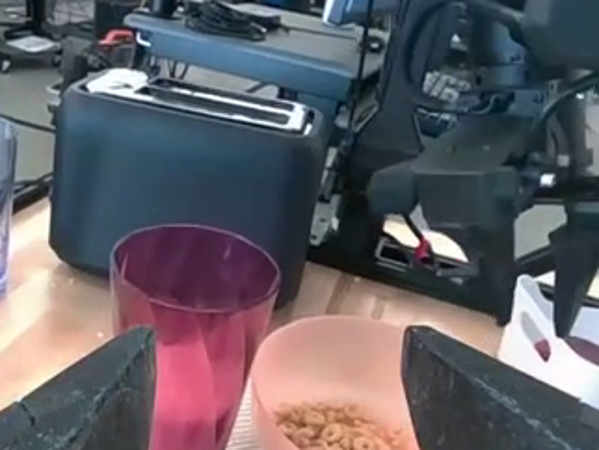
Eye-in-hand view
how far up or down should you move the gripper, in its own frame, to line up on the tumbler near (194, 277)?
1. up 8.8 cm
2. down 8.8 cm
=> 2. down 8.8 cm
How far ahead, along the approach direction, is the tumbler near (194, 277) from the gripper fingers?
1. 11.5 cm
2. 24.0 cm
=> 2. 24.0 cm
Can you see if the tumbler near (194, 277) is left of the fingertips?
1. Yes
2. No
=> 1. Yes
